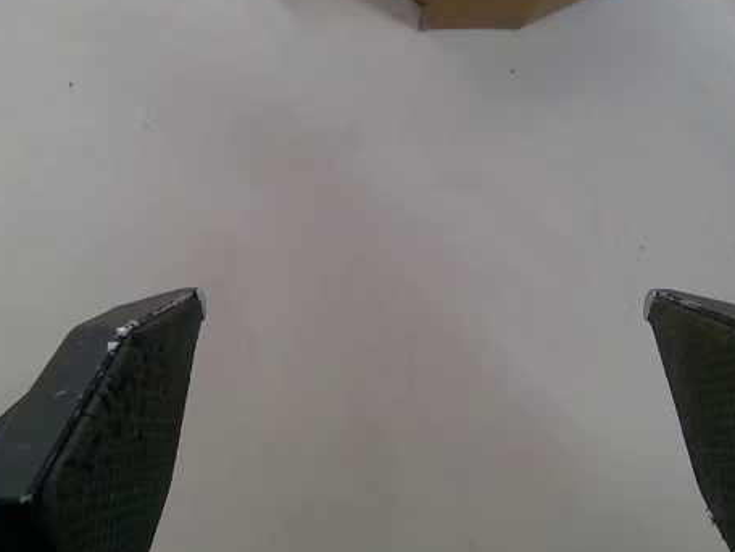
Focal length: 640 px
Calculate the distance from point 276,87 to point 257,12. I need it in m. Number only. 0.031
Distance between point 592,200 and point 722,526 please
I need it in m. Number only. 0.121
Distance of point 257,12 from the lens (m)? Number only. 0.191
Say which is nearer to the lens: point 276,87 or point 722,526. point 722,526
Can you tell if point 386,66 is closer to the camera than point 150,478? no
